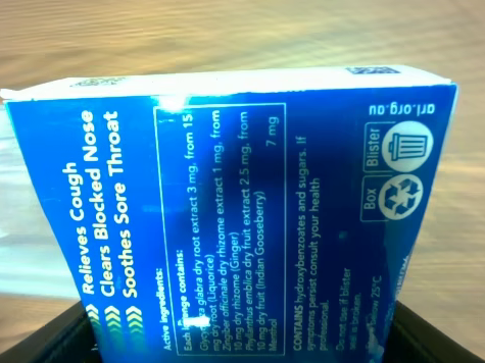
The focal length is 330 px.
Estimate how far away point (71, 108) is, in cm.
5.7
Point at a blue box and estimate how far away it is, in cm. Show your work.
Pixel: (233, 184)
Edge pixels: (47, 216), (422, 216)
Span in the image = 422 - 47 = 375 px
Actual span: about 7.3 cm
Depth = focal length * actual span / span in the image = 330 * 7.3 / 375 = 6.4 cm
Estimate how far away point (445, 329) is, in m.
0.276
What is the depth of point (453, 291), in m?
0.274
